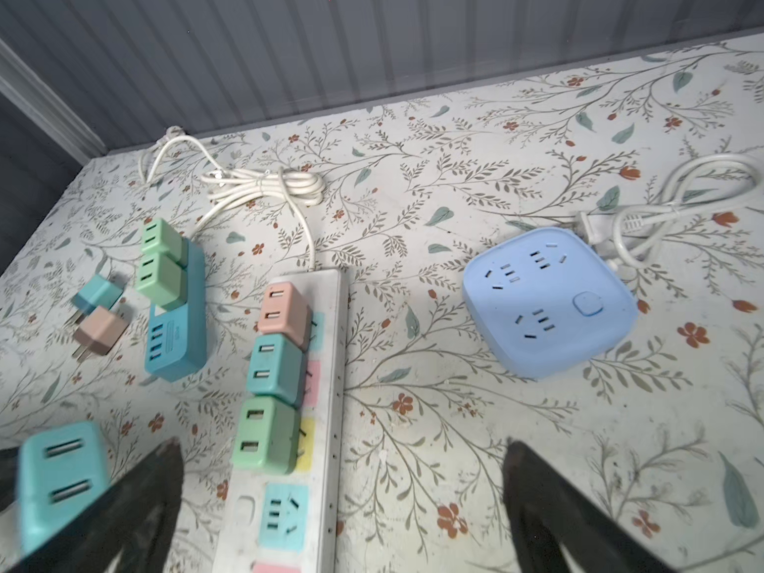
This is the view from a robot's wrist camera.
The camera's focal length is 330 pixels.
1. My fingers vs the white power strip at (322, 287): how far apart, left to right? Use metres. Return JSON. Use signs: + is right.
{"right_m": -0.016}
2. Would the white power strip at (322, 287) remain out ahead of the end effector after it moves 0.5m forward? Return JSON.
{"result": false}
